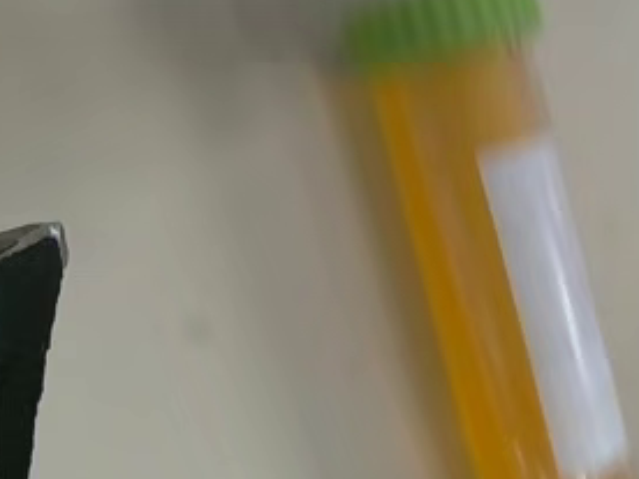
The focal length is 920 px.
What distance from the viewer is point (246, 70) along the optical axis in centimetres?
16.2

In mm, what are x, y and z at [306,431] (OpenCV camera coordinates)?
(-2, 34, 167)

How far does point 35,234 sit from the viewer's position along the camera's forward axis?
0.093 meters

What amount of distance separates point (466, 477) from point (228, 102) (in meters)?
0.084

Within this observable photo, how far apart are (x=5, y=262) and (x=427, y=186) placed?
92 mm

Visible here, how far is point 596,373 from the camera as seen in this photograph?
0.159m

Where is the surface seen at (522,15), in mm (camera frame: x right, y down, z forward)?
(35, -39, 157)

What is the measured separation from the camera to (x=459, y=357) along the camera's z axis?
167 mm

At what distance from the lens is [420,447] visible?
17.4cm

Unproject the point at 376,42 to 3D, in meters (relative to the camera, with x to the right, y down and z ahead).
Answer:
(0.010, -0.035, 0.157)

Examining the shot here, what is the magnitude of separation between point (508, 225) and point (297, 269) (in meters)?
0.038

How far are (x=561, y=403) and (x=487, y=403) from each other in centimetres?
1.3

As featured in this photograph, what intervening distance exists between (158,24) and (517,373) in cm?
8.7

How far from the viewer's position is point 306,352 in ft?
0.547

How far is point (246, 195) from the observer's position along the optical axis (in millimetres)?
163

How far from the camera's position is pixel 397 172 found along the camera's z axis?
0.167 meters

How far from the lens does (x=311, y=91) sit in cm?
16.6
